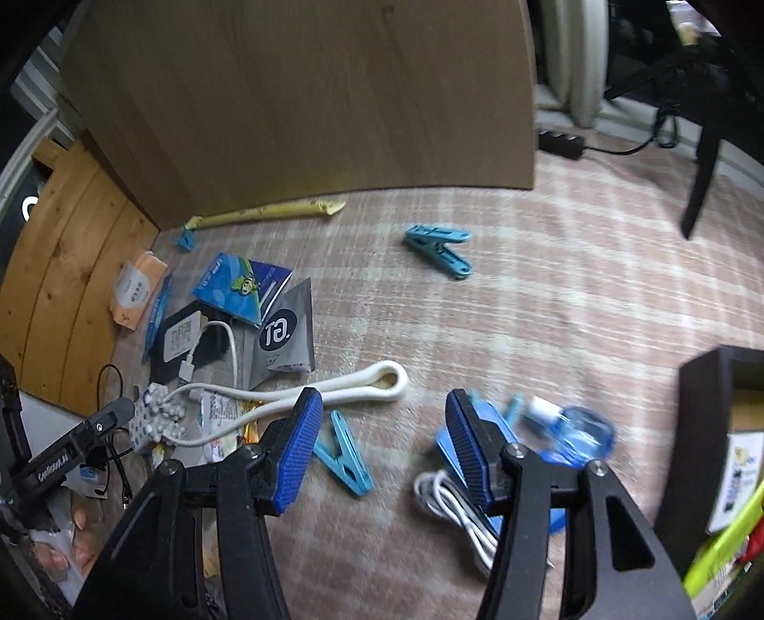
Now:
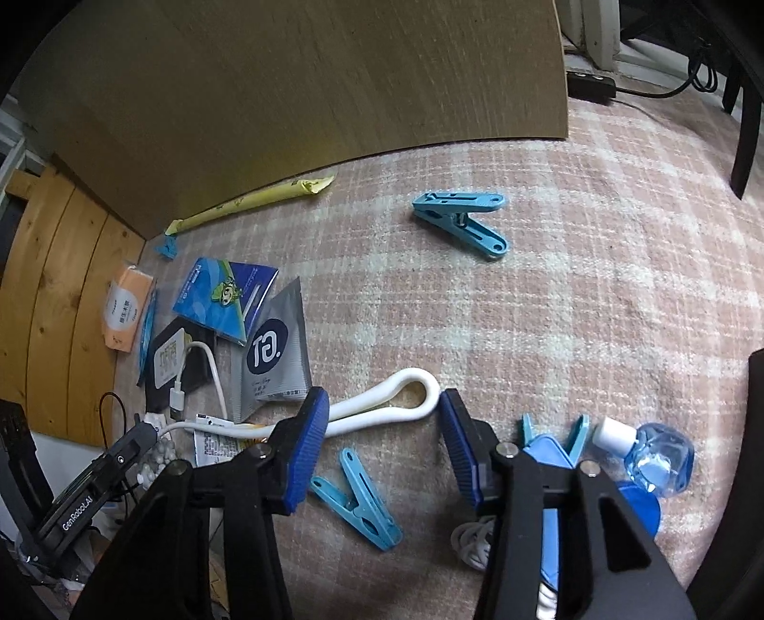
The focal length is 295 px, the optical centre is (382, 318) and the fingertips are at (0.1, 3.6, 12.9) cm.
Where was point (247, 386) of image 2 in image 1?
[258, 359]
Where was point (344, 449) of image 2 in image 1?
[335, 411]
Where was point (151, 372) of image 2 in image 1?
[160, 347]
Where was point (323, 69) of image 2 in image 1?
[350, 116]
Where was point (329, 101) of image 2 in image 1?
[351, 142]
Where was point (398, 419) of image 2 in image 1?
[375, 397]
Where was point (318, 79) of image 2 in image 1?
[344, 123]
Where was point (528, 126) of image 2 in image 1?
[503, 179]
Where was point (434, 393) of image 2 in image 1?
[403, 379]
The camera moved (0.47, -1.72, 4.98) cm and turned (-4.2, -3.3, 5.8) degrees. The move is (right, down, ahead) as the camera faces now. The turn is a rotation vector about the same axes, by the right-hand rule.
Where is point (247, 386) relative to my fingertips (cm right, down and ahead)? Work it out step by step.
Match in image 1: (258, 359)
Lens distortion: small
Corrected for the turn = (258, 359) rotated by (4.2, 3.3, -5.8) degrees = (282, 348)
Shift in y = 348 − 386 = -38 px
Pixels from centre = 348 − 318 = 30 px
Depth = (focal length × move down − pixels from centre × move ahead) ÷ shift = (295 × (-1.72) − 30 × 4.98) ÷ (-38) = (-507.4 − 149.4) ÷ (-38) = -656.8 ÷ (-38) = 17.3 cm
Right of the camera ≈ -8.7 cm
Down from the camera ≈ 4.3 cm
From the fingertips = (right, down, depth) − fingertips = (-8.7, 4.3, 17.3) − (0.1, 3.6, 12.9) = (-8.8, 0.7, 4.4) cm
Would the fingertips close on that exact spot? no
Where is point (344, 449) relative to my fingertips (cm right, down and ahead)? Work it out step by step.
Match in image 1: (335, 411)
Lens distortion: too large to triangulate
Estimated depth ≈ 13.5 cm
Right of the camera ≈ -1.9 cm
Down from the camera ≈ 6.5 cm
From the fingertips = (right, down, depth) − fingertips = (-1.9, 6.5, 13.5) − (0.1, 3.6, 12.9) = (-2.0, 2.9, 0.6) cm
Would the fingertips close on that exact spot? no
